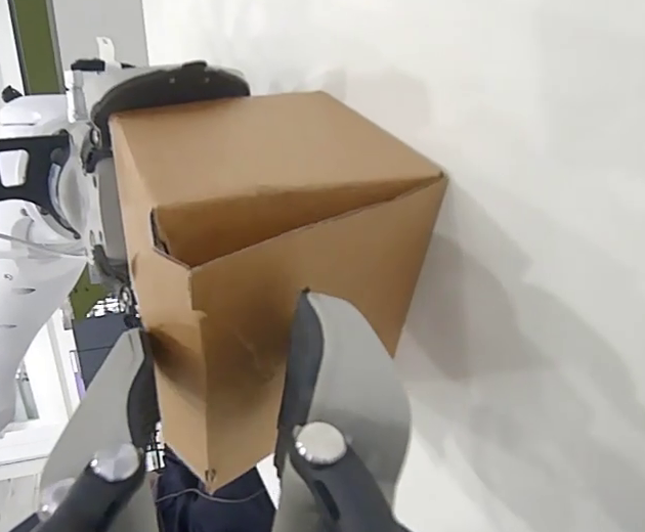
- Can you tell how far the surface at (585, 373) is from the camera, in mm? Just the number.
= 111
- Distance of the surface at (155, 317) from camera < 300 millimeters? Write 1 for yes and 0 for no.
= 1
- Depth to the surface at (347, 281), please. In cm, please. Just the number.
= 13.7
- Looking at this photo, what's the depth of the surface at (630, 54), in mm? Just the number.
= 97
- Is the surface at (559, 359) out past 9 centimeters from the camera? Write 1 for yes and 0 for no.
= 1
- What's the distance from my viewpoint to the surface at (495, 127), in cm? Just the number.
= 12.8
